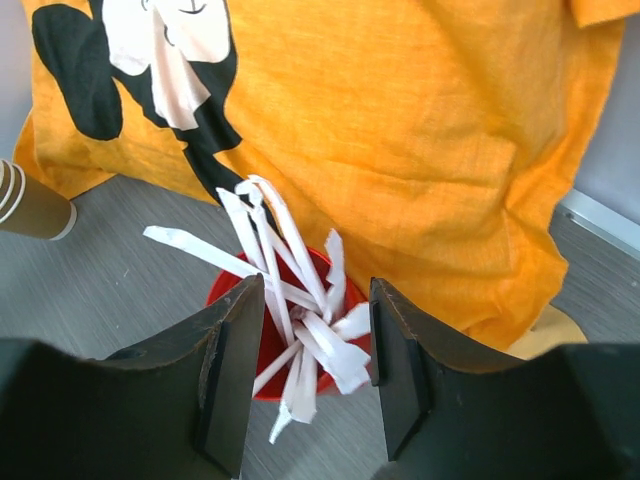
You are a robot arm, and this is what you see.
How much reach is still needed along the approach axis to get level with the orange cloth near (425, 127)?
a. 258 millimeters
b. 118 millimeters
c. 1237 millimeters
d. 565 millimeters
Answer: b
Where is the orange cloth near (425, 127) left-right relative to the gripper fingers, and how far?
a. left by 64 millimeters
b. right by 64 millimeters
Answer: b
